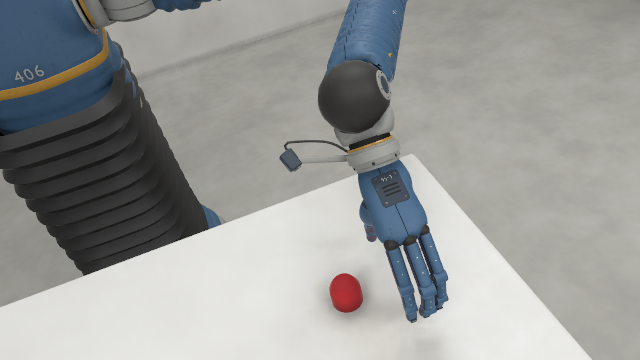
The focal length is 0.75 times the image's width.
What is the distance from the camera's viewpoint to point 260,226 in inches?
32.00

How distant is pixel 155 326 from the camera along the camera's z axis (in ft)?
2.293

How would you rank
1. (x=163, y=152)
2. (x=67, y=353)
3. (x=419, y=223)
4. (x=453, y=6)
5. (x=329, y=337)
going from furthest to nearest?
(x=453, y=6)
(x=163, y=152)
(x=67, y=353)
(x=329, y=337)
(x=419, y=223)

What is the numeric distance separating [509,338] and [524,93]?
193.0cm

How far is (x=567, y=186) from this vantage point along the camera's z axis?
1.792m

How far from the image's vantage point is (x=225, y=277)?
2.440 feet

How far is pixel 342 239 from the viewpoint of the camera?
0.757 m

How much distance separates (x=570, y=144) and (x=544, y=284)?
720 mm

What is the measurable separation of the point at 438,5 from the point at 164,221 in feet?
8.452

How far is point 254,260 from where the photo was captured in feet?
2.489

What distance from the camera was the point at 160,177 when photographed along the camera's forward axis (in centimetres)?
122.5

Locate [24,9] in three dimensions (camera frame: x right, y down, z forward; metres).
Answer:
(-0.576, -0.333, 0.944)

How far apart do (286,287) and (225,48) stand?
9.176 ft

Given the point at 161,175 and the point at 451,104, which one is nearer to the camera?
the point at 161,175

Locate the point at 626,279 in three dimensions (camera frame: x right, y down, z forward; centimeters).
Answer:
(93.1, 30.2, 147.0)

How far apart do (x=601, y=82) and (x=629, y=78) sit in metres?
0.120

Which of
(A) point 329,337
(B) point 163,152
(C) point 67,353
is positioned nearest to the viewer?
(A) point 329,337

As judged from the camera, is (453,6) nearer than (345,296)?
No

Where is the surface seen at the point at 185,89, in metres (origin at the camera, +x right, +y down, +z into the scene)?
(-0.816, -0.549, 2.936)

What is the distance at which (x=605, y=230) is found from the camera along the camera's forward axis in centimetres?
161.7

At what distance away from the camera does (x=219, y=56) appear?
3199 millimetres

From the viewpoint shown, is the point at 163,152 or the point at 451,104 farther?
the point at 451,104

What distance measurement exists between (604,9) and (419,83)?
3.935ft
